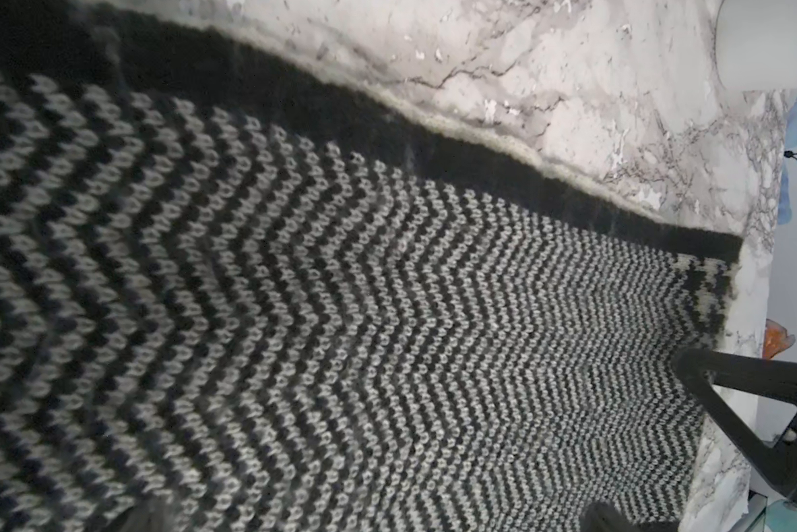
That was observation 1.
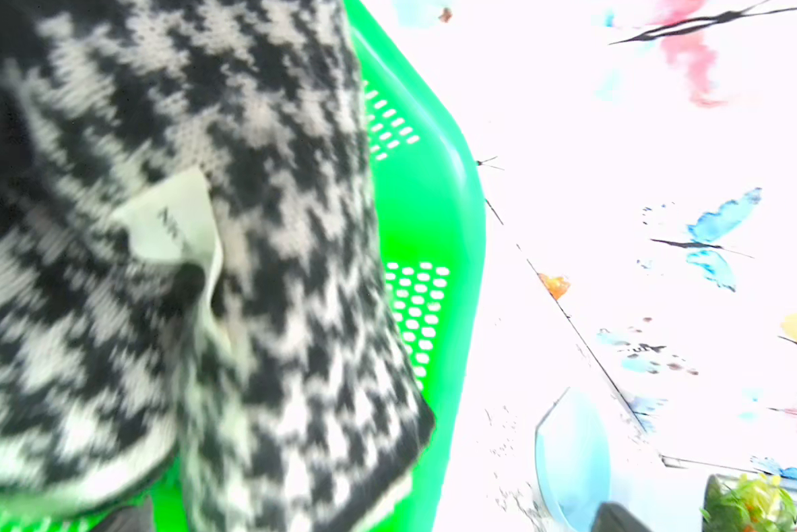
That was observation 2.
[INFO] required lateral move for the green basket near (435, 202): right
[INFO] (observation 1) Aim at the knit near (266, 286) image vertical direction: up
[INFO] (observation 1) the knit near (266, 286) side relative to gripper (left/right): left
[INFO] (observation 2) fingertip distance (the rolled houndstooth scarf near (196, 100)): 0.10 m
